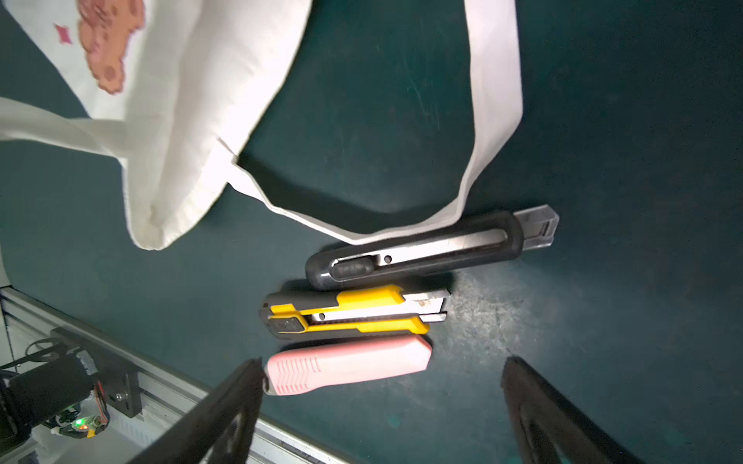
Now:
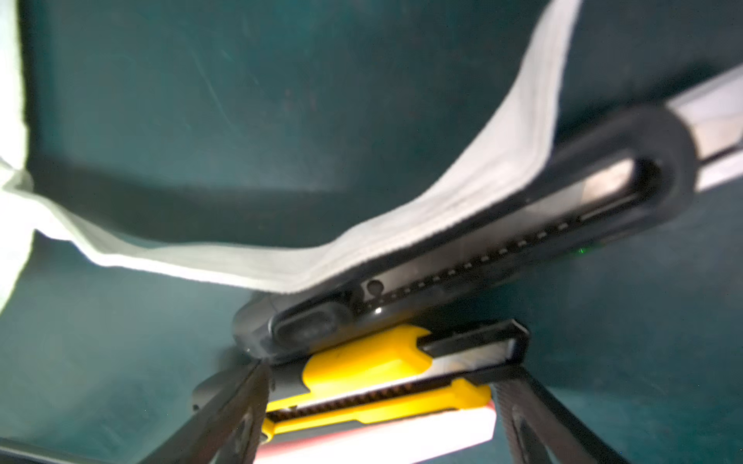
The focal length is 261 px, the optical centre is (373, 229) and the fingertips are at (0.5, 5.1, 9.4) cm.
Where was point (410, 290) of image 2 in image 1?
[403, 263]
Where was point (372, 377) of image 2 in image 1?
[373, 301]
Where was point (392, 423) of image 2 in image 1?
[375, 333]
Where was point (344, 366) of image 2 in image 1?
[361, 296]
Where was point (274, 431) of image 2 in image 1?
[308, 328]
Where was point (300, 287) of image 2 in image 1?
[358, 243]
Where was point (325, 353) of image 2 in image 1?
[351, 289]
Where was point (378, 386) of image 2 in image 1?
[372, 314]
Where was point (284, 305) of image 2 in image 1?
[343, 254]
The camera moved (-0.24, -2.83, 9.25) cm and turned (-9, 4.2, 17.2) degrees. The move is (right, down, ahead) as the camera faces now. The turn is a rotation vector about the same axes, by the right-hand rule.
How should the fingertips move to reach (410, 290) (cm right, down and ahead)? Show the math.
Match in image 1: (403, 263)
Lens distortion: small
Corrected for the turn = (403, 263) rotated by (9, -4.2, -17.2) degrees = (386, 215)
Shift in y = 215 - 290 = -75 px
Pixels from centre = 215 - 229 = -14 px
Depth = (focal length * move down - pixels from centre * move ahead) / shift = (261 * (-2.83) - (-14) * 9.25) / (-75) = (-738.63 - (-129.5)) / (-75) = -609.13 / (-75) = 8.1 cm
Right of the camera = (x - centre x) * depth / focal length = (410 - 373) * 8.1 / 261 = 1.1 cm
Down from the camera = (y - centre y) * depth / focal length = (290 - 229) * 8.1 / 261 = 1.9 cm
Offset = (right, down, depth) - fingertips = (1.1, 1.9, 8.1) - (0.5, 5.1, 9.4) = (0.6, -3.2, -1.3) cm
Between the fingers? no
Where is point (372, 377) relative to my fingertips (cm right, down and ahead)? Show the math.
Match in image 1: (373, 301)
Lens distortion: small
Corrected for the turn = (373, 301) rotated by (9, -4.2, -17.2) degrees = (369, 259)
Shift in y = 259 - 377 = -118 px
Pixels from centre = 259 - 229 = 30 px
Depth = (focal length * move down - pixels from centre * move ahead) / shift = (261 * (-2.83) - 30 * 9.25) / (-118) = (-738.63 - 277.5) / (-118) = -1016.13 / (-118) = 8.6 cm
Right of the camera: about 0.0 cm
Down from the camera: about 4.6 cm
Offset = (right, down, depth) - fingertips = (0.0, 4.6, 8.6) - (0.5, 5.1, 9.4) = (-0.5, -0.5, -0.8) cm
Between the fingers? yes
